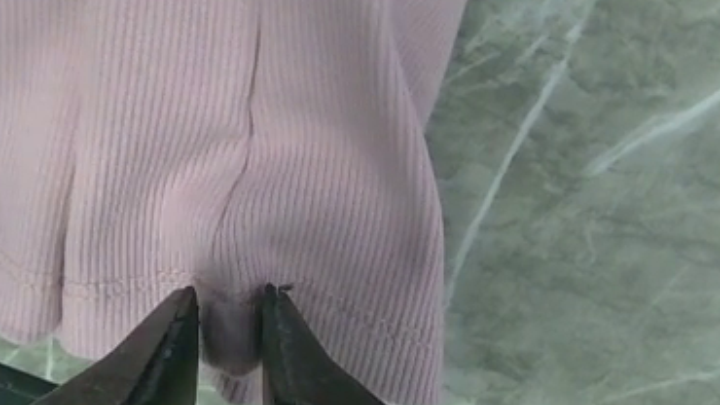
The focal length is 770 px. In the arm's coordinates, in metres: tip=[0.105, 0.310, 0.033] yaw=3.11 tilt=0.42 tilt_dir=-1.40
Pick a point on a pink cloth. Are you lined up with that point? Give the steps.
Pink cloth: pixel (30, 43)
Going straight down, the gripper lands at: (228, 306)
Offset right in the image ≈ -0.038 m
Offset up in the image ≈ 0.049 m
Image right, in the arm's axes = (cos(yaw), sin(yaw)) = (cos(3.11), sin(3.11)) = (-1.000, 0.032)
Image up, in the arm's axes = (-sin(yaw), cos(yaw)) = (-0.032, -1.000)
Move = offset right × image right + offset up × image up = -0.038 × (-1.000, 0.032) + 0.049 × (-0.032, -1.000) = (0.036, -0.050) m
Goal = tip + move = (0.105, 0.310) + (0.036, -0.050) = (0.141, 0.260) m
Distance to move = √(0.036² + (-0.050)²) = 0.062 m
Lined up (within 0.02 m)? 0.062 ≥ 0.02, so no
